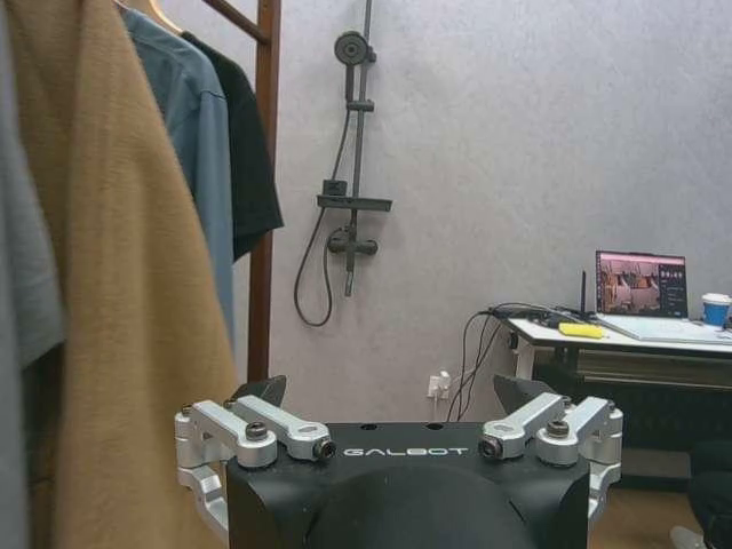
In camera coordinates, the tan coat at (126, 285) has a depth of 0.3 metres.
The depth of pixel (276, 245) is 1.8 metres.
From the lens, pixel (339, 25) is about 1.7 metres away.
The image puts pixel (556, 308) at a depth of 1.7 metres.
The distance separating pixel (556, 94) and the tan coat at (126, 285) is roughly 1.8 metres.
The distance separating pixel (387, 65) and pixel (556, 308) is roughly 1.1 metres.
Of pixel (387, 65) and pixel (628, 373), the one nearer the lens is pixel (628, 373).
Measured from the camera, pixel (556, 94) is 1.7 metres away.
